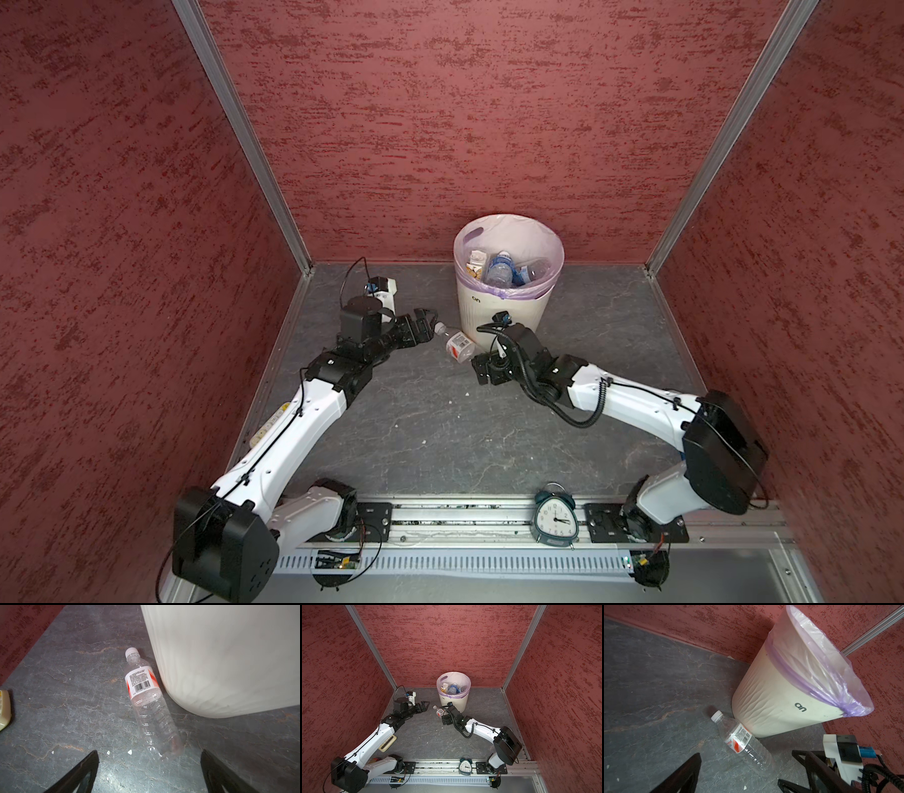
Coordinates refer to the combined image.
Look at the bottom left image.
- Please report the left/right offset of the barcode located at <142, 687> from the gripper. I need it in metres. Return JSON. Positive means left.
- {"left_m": 0.007}
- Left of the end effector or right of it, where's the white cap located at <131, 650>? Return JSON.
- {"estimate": "left"}
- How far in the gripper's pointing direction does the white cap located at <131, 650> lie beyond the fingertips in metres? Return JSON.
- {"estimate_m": 0.199}
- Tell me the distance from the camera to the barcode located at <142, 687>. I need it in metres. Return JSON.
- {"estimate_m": 0.189}
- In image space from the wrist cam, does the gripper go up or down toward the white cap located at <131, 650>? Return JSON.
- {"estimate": "up"}
